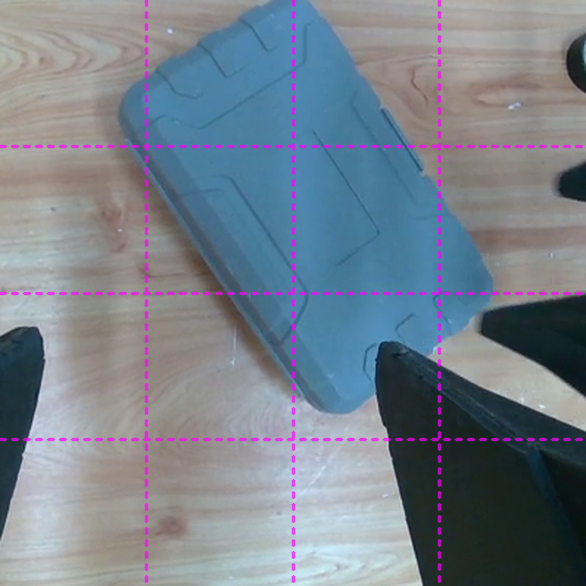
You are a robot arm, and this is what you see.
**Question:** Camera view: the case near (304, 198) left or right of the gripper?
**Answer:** right

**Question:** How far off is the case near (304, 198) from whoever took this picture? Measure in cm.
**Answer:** 28.8 cm

